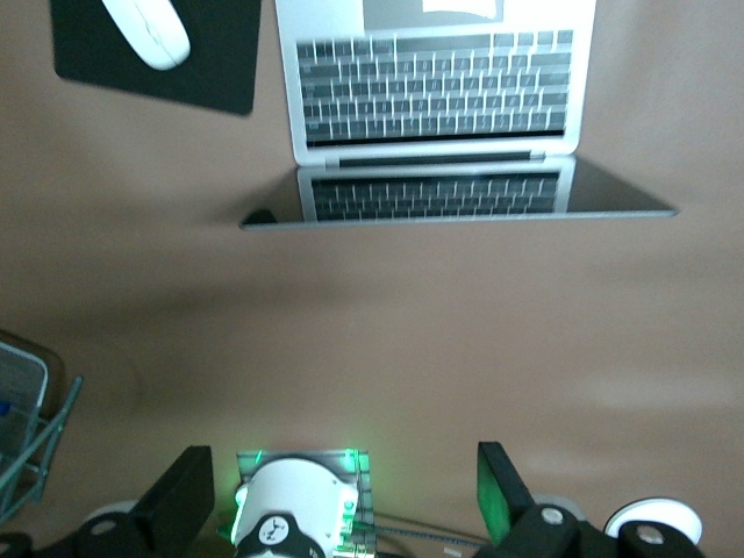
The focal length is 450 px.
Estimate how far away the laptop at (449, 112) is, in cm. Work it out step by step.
Actual size ≈ 30.2 cm
Edge pixels: (290, 112), (581, 112)
Size in the image = 581 - 290 = 291 px
Depth = focal length × actual size / size in the image = 450 × 30.2 / 291 = 46.7 cm
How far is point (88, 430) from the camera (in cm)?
65.6
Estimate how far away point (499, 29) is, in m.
0.435
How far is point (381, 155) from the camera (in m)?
0.486
